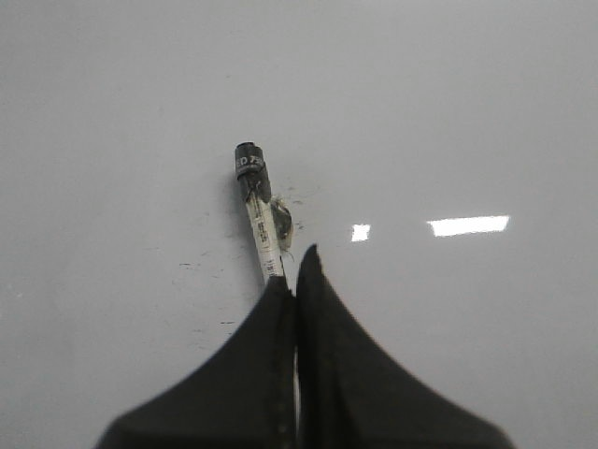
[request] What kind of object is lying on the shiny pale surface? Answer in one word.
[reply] Pen
[request] Quick check: how far is the point seen at column 448, row 112 from the white marker pen seen at column 263, row 220 (millimeters)?
[reply] 159 millimetres
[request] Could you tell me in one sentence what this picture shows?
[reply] A dark pointed gripper reaches over a shiny pale grey surface where a white pen with a black end is lying, with two bright patches of reflected light to its right.
[request] Is the point seen at column 448, row 112 in excess of 790 millimetres from the lens? (yes/no)
[reply] no
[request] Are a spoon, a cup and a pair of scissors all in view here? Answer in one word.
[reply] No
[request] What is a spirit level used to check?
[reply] Whether something is level
[request] If I'm looking through this camera, how far away is point column 437, row 222 (millimeters)?
[reply] 326 millimetres
